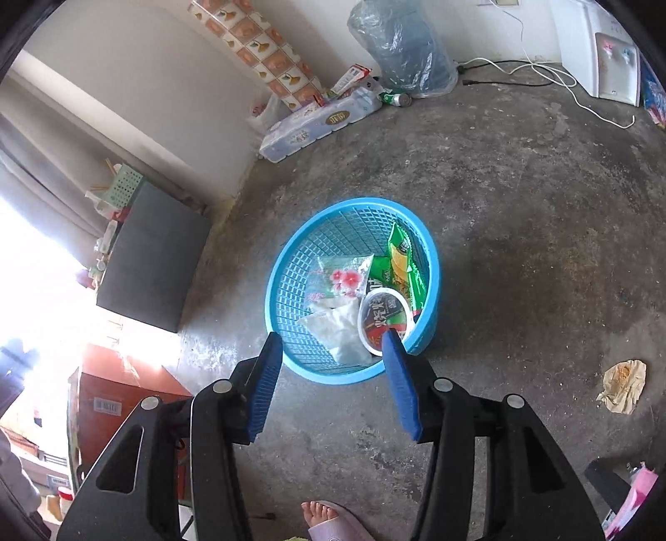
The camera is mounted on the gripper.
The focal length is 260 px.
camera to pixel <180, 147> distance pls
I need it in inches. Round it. 33 inches
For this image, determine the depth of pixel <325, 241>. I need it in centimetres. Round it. 41 centimetres
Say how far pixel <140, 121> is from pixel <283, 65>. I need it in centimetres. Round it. 60 centimetres
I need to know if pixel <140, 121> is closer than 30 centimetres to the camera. no
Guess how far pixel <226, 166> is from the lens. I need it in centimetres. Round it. 102 centimetres
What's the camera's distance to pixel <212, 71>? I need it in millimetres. 831 millimetres
